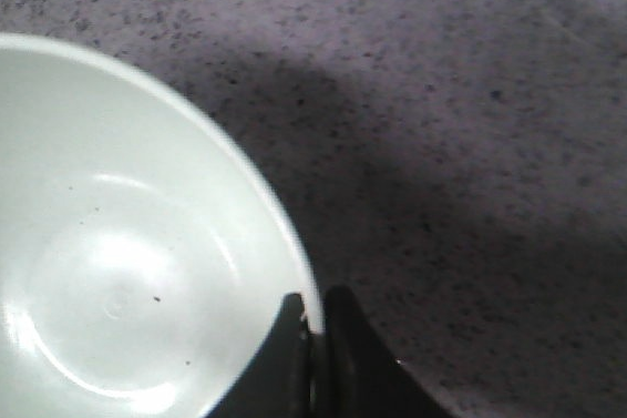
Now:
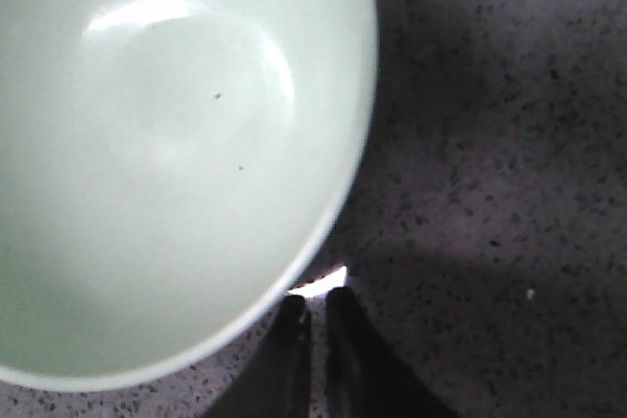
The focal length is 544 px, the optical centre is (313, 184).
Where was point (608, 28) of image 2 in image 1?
[462, 194]
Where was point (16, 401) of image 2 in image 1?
out of view
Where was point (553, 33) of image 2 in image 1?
[422, 197]
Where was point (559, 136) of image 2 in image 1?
[429, 277]
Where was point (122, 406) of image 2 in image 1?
out of view
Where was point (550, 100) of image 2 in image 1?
[421, 248]
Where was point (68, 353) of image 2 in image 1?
out of view
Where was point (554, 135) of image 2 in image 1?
[425, 276]
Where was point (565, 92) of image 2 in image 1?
[432, 243]
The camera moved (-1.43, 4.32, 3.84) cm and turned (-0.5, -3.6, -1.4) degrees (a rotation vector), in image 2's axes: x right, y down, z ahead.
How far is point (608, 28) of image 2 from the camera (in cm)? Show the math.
In image 1: (462, 194)
Lens distortion: small
With the camera's turn undone = (462, 194) rotated by (0.5, 3.6, 1.4) degrees = (499, 194)
Disparity in y = 194 - 28 = 166 px
Pixels from centre = 194 - 184 = 10 px
Depth = (focal length · move down - pixels from centre · move ahead) / disparity = (544 · 4.32 - 10 · 3.84) / 166 = (2350.08 - 38.4) / 166 = 2311.68 / 166 = 13.9 cm
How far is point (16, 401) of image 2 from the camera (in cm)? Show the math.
In image 1: out of view, so can't triangulate
Estimated depth ≈ 17.6 cm
